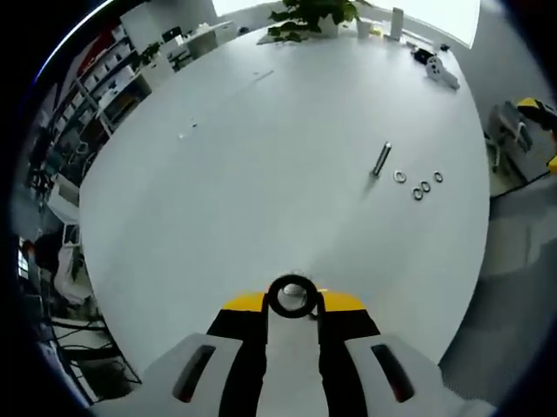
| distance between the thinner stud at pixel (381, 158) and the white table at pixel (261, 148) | 6.9 inches |
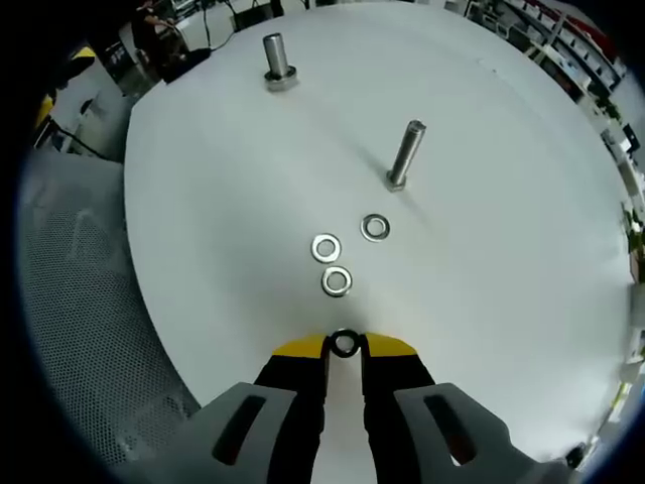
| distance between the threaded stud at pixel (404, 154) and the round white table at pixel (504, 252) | 4.4 inches |
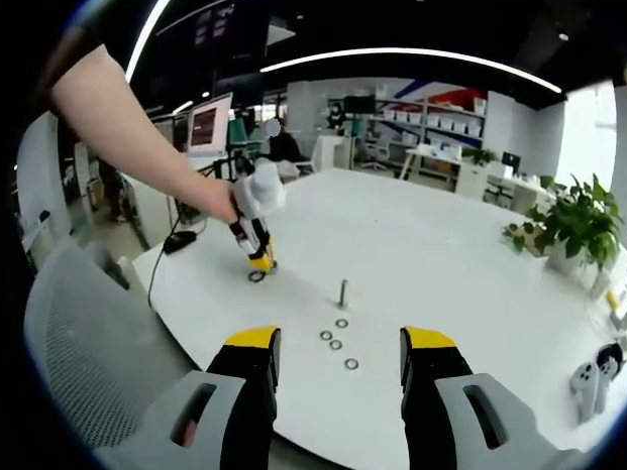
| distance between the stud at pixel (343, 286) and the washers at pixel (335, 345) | 3.7 inches |
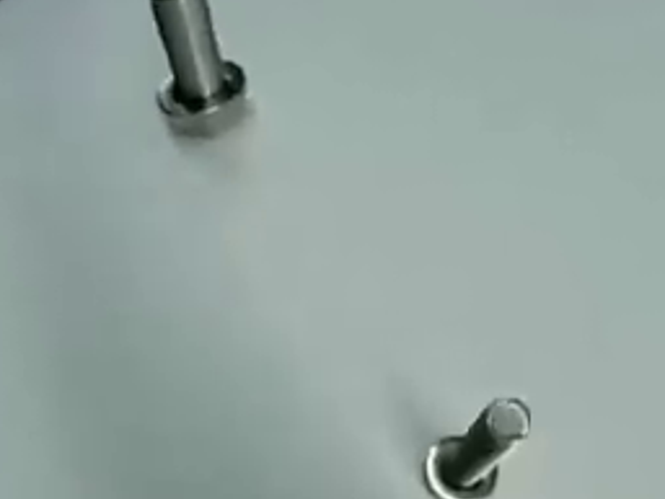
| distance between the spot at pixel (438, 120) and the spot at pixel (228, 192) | 3.4 inches |
